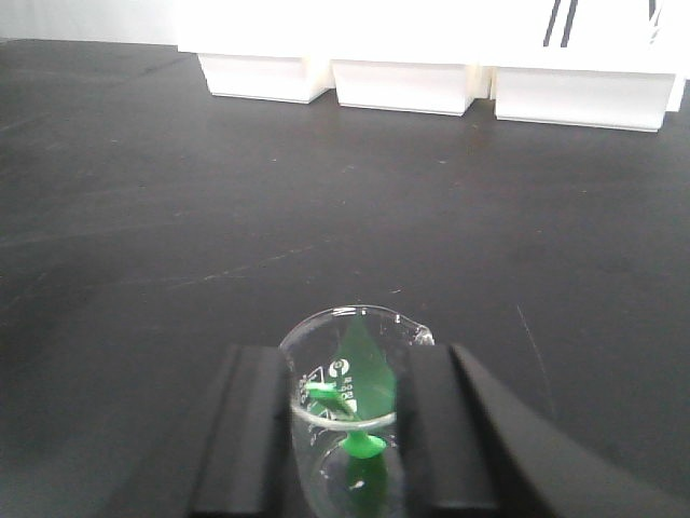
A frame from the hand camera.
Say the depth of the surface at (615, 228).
About 324 millimeters from the camera.
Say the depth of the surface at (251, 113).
About 545 millimeters from the camera.
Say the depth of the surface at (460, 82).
About 473 millimeters from the camera.
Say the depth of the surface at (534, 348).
About 246 millimeters from the camera.
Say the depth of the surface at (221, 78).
About 588 millimeters from the camera.
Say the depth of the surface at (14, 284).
About 322 millimeters from the camera.
